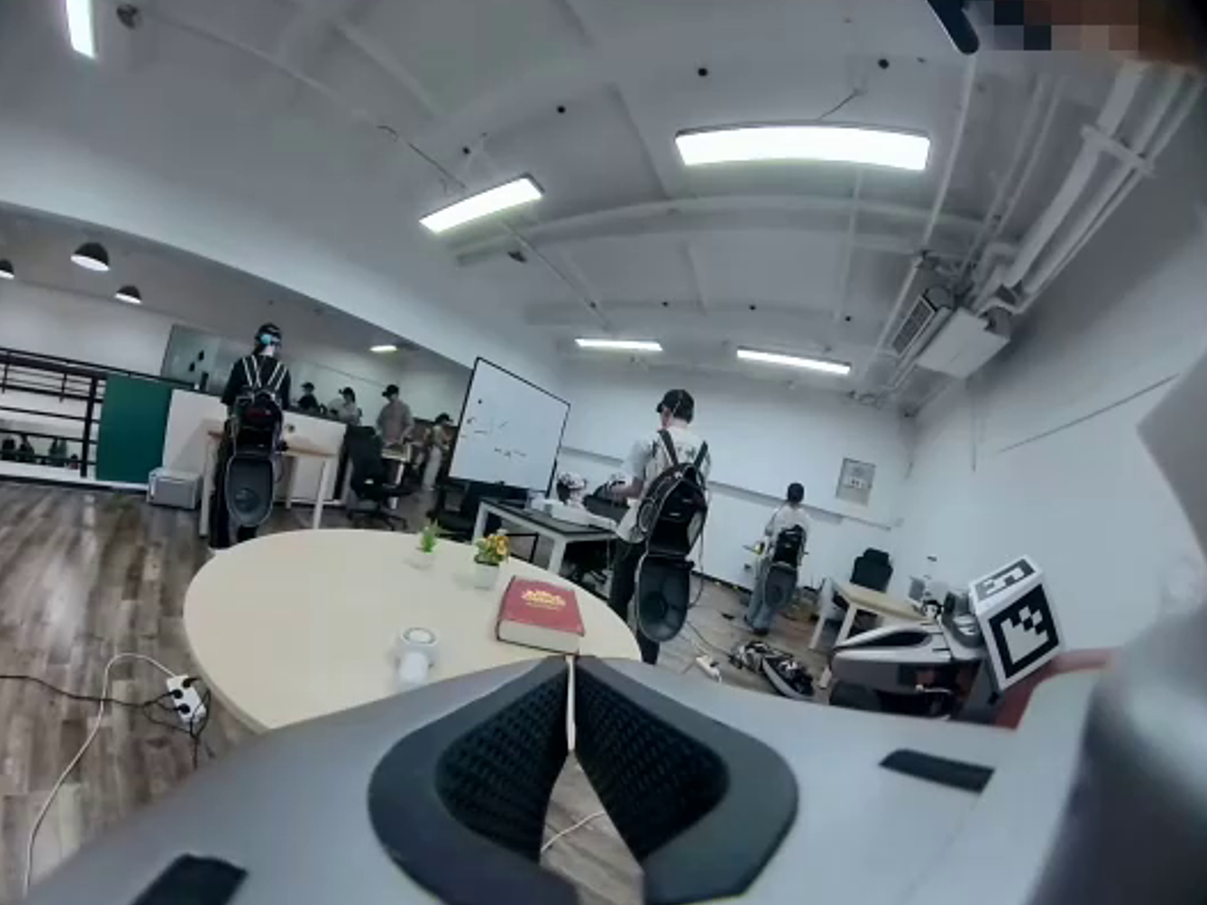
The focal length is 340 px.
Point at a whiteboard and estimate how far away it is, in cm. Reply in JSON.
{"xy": [511, 427], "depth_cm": 281.3}
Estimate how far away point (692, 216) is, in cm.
241.9
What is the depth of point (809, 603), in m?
3.83
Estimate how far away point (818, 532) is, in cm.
400.9
